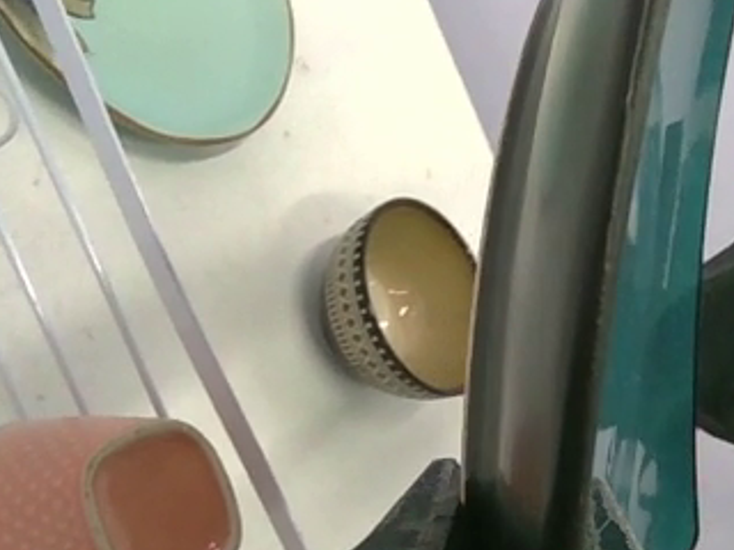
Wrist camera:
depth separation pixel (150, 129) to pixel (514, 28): 29.2 centimeters
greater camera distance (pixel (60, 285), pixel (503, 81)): pixel (503, 81)
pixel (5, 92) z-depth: 46.3 centimeters
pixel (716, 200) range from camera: 73.9 centimeters
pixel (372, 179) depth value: 64.0 centimeters
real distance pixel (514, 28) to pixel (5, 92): 43.3 centimeters
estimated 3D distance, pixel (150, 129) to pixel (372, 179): 18.1 centimeters
